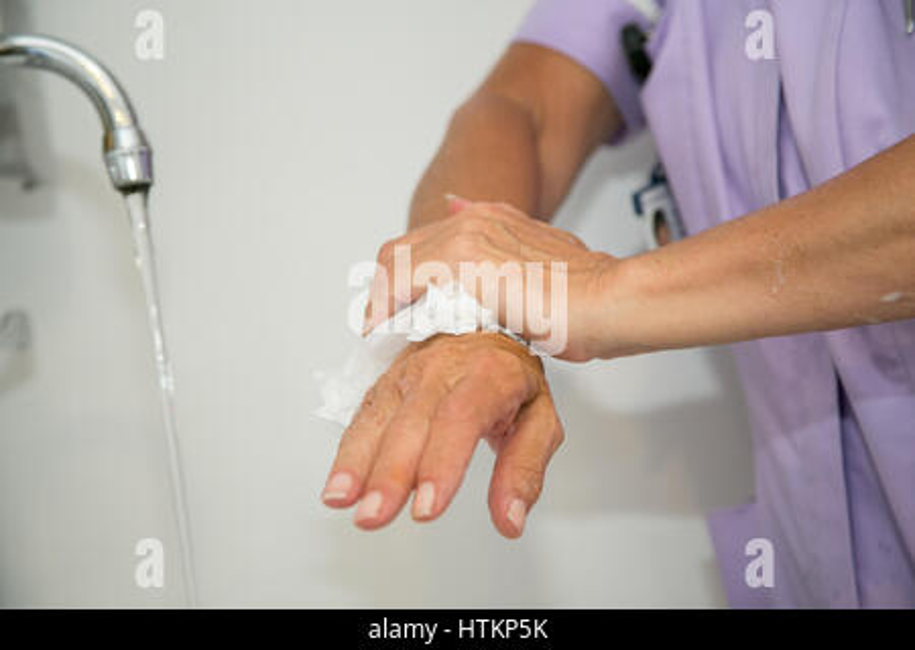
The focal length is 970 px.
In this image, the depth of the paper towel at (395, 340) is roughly 0.56 m.
